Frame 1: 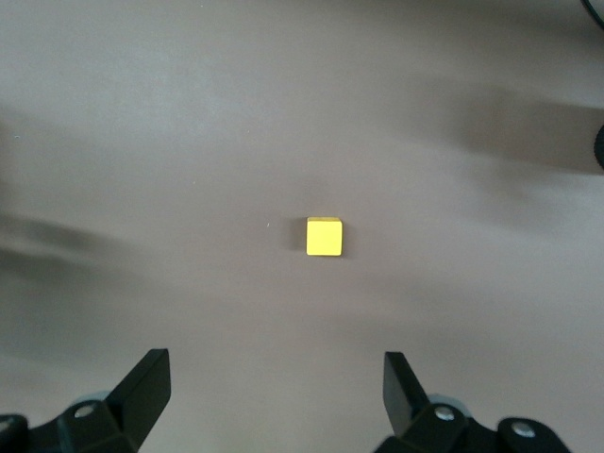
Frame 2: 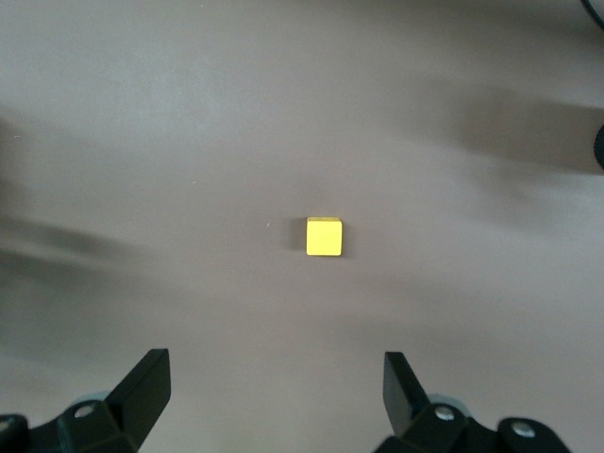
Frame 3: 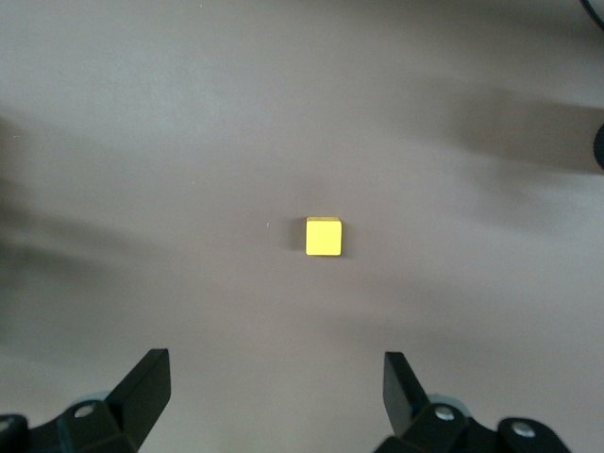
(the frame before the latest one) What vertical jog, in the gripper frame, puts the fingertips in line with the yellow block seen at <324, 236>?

According to the wrist camera, the yellow block seen at <324, 236> sits relative to the claw's center line at 0.6 cm up.

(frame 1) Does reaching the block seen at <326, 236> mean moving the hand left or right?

To line up with the block seen at <326, 236>, the gripper must shift right.

